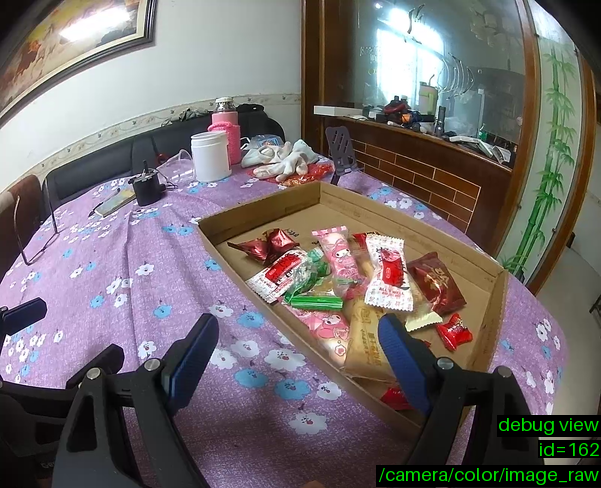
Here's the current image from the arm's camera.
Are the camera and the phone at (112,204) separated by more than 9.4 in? yes
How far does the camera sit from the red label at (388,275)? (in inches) 6.7 in
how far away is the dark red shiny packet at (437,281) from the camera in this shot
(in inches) 7.2 in
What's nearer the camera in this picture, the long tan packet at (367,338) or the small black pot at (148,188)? the long tan packet
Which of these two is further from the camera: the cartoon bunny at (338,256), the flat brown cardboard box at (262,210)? the flat brown cardboard box
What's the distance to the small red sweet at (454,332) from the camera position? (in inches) 5.9 in
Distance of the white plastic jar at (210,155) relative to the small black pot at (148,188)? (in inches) 5.9 in
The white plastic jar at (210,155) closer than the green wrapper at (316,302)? no
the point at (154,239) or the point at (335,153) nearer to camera the point at (154,239)
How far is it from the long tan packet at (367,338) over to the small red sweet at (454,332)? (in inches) 3.3 in
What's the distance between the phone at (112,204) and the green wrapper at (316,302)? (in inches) 20.5 in
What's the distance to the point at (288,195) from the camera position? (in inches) 12.8 in
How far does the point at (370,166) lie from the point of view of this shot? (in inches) 41.4 in
